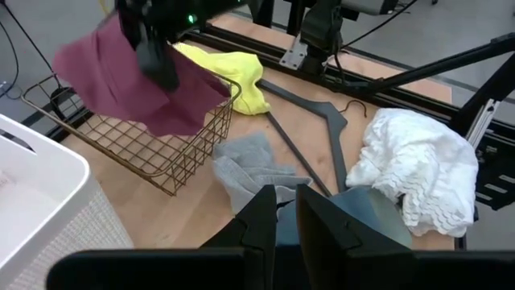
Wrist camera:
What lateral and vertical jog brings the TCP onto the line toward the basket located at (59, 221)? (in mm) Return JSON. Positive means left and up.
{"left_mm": 174, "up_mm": -73}

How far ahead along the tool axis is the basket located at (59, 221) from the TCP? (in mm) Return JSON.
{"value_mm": 80}

